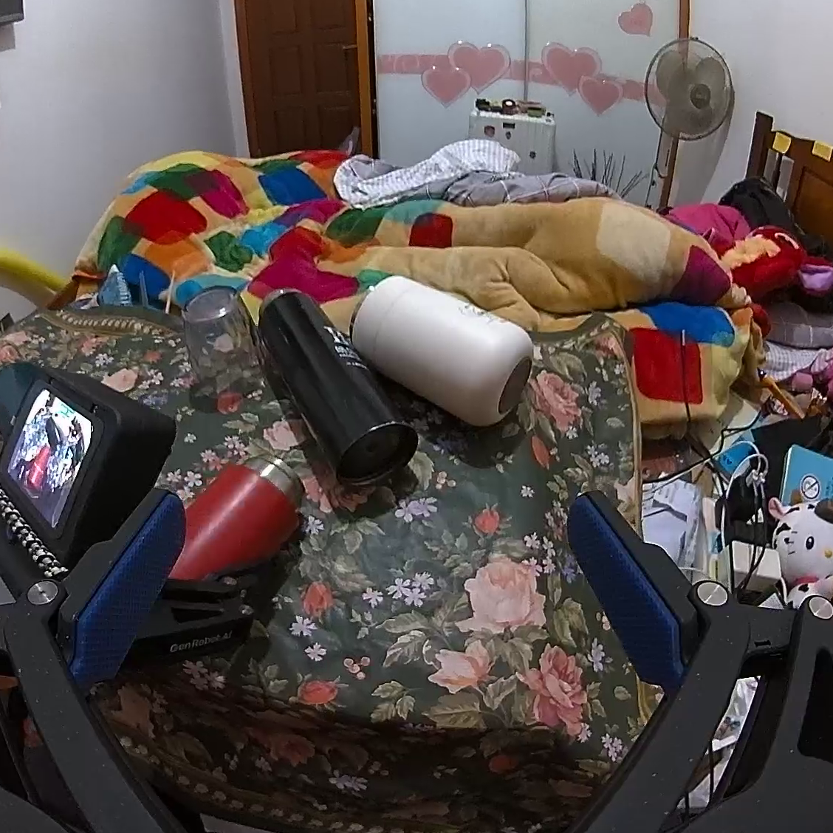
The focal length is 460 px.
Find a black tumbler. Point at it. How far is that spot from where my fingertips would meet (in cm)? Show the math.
Where the fingertips would meet: at (375, 495), depth: about 12.9 cm
Black tumbler: at (347, 411), depth: about 30.6 cm
Ahead = object depth - fingertip depth = 30.6 - 12.9 = 17.7 cm
Right of the fingertips: about -1.7 cm
Down from the fingertips: about -0.8 cm
Straight-line distance = sqrt(ahead^2 + right^2 + down^2) = sqrt(17.7^2 + (-1.7)^2 + (-0.8)^2) = 17.8 cm
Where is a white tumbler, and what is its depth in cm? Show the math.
Position in the image: (458, 355)
Edge pixels: (416, 393), (467, 303)
Span in the image = sqrt((467 - 416)^2 + (393 - 303)^2) = 103 px
True span: about 8.0 cm
Distance = focal length * true span / span in the image = 460 * 8.0 / 103 = 35.7 cm
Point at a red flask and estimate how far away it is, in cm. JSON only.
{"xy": [244, 515], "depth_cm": 25.3}
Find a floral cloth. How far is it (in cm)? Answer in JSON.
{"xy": [433, 675], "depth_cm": 22.0}
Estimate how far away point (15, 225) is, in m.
1.175
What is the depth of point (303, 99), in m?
2.517
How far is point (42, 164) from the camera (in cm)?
124.2
